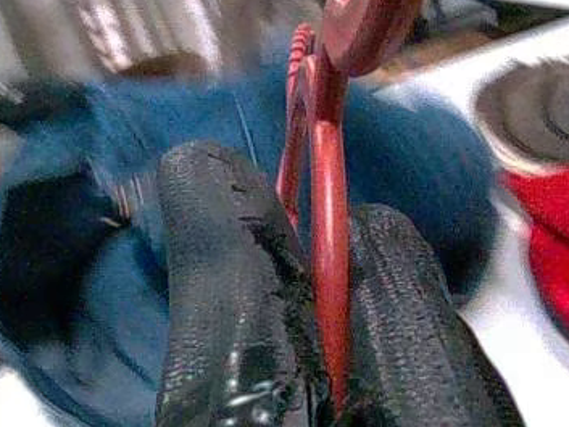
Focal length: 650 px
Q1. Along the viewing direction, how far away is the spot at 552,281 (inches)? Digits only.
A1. 14.1

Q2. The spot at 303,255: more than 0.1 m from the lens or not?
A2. no

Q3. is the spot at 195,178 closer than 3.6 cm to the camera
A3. no

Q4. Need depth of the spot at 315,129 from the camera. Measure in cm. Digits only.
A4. 9.3

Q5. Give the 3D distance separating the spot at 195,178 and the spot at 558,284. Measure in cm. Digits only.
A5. 31.8

